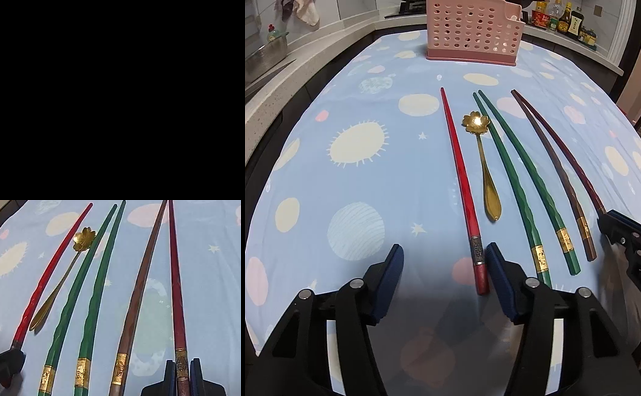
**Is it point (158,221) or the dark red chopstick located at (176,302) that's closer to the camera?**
The dark red chopstick located at (176,302).

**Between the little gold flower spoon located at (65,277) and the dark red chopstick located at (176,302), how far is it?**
4.2 inches.

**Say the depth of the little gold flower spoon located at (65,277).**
7.9 inches.

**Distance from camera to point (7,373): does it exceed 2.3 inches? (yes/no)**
Yes.

